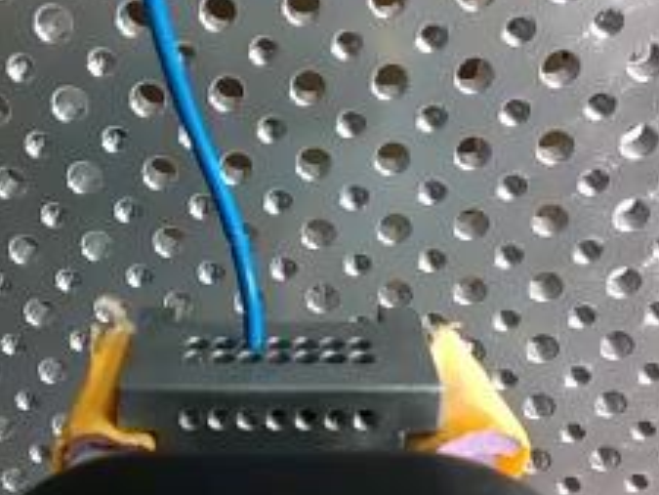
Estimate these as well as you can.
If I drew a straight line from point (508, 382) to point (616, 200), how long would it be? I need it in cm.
6.3 cm
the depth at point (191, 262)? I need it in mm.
238 mm
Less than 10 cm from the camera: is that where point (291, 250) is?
No
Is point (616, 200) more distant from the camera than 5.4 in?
Yes
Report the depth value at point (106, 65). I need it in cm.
21.6 cm
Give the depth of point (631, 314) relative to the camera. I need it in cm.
24.9 cm
